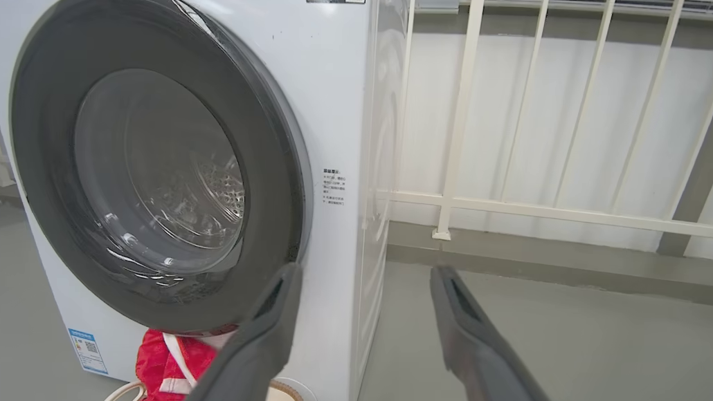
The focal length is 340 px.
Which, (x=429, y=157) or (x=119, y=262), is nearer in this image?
(x=119, y=262)

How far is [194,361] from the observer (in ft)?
1.762

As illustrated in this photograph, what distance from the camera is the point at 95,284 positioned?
0.558 m

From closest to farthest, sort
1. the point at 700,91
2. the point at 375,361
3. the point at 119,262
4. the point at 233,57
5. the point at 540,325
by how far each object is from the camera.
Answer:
the point at 233,57
the point at 119,262
the point at 375,361
the point at 540,325
the point at 700,91

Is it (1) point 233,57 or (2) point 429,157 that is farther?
(2) point 429,157

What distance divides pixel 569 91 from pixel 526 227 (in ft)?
1.846

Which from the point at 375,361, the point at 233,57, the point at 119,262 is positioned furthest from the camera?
the point at 375,361

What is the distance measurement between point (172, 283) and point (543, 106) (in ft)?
4.696

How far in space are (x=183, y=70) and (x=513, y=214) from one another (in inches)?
50.81

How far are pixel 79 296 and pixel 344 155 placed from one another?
60.4 centimetres

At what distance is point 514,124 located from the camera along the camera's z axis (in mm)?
1418

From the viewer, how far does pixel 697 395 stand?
2.412 feet

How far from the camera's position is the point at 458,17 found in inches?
52.64

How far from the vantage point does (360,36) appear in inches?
16.17

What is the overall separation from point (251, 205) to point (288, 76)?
171 millimetres

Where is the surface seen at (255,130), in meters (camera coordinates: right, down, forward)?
(-0.121, -0.083, 0.418)

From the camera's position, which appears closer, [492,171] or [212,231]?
[212,231]

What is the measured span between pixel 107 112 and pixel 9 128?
0.497 feet

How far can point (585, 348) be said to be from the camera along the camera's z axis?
2.959 feet

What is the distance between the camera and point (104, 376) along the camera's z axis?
28.07 inches

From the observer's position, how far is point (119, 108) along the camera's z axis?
527 mm

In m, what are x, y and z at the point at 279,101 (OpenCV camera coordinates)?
(-0.092, -0.115, 0.419)

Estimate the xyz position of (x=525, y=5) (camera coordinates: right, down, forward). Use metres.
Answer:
(0.579, -0.668, 1.242)
